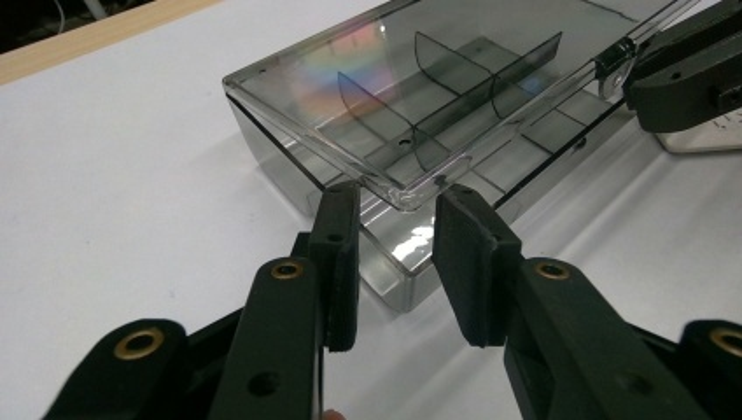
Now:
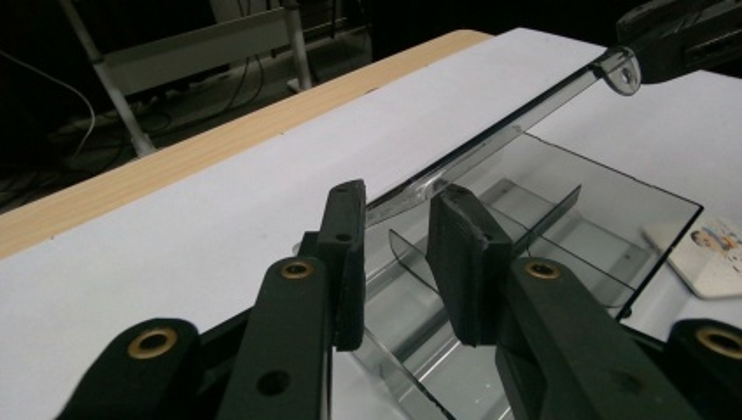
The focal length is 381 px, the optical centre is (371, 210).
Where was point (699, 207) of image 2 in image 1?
hidden
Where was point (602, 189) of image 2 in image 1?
[585, 35]
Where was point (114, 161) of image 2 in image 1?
hidden
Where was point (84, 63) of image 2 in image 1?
out of view
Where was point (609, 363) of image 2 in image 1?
on the gripper
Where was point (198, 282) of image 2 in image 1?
[135, 132]
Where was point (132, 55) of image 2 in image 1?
out of view
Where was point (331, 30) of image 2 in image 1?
out of view
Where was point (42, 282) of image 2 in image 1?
out of view
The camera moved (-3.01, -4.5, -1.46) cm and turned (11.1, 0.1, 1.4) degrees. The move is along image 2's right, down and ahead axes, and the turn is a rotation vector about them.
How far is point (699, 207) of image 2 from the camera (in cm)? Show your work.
Match in image 1: hidden, so can't triangulate
Estimated depth ≈ 20.5 cm
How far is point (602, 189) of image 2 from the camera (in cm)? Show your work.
Match in image 1: (585, 35)
Lens distortion: small
Without the rotation = (585, 35) rotated by (-11.1, -0.1, -1.4) degrees = (567, 113)
Shift in y = 113 - 189 = -76 px
Pixels from centre = 113 - 210 = -97 px
Depth = (focal length × move down - pixels from centre × move ahead) / shift = (381 × (-4.5) - (-97) × (-1.46)) / (-76) = (-1714.5 - 141.62) / (-76) = -1856.12 / (-76) = 24.4 cm
